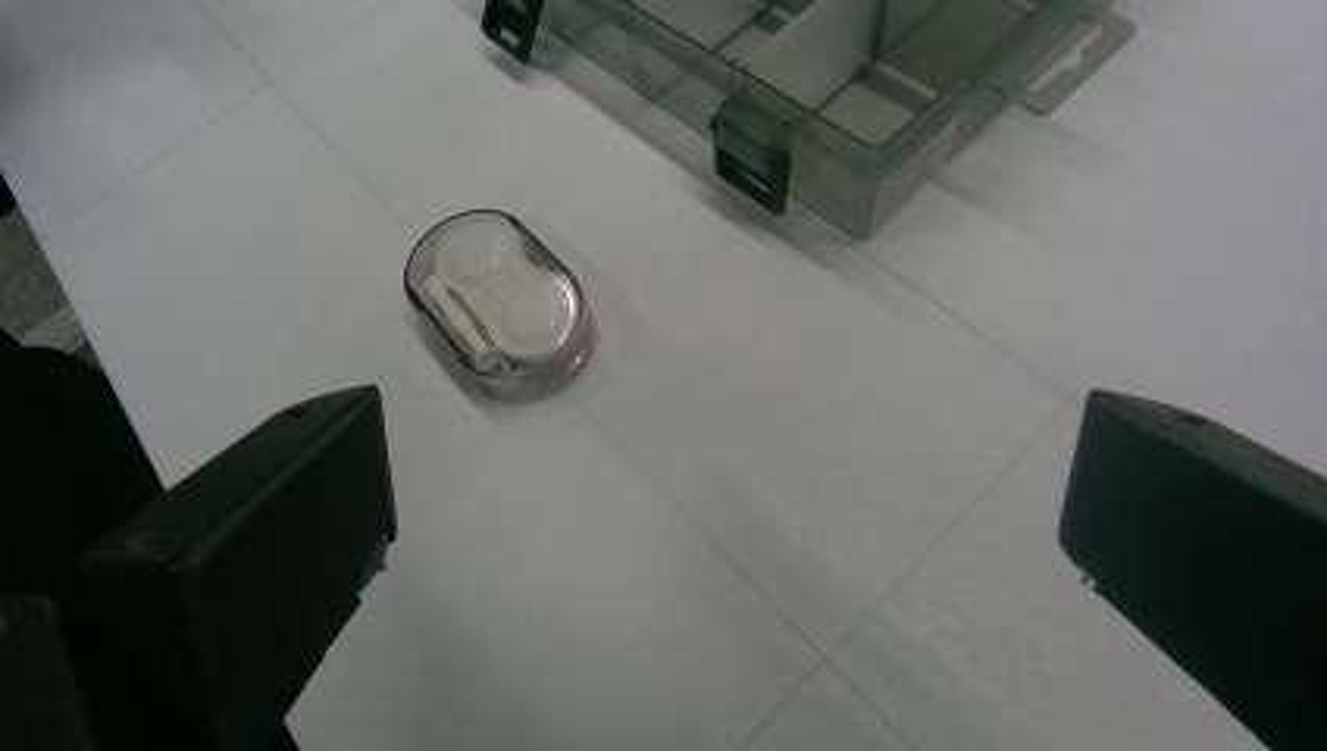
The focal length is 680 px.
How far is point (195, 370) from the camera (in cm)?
22.2
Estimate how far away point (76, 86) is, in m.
0.30
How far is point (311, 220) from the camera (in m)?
0.24
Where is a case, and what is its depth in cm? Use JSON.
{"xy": [496, 305], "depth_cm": 19.4}
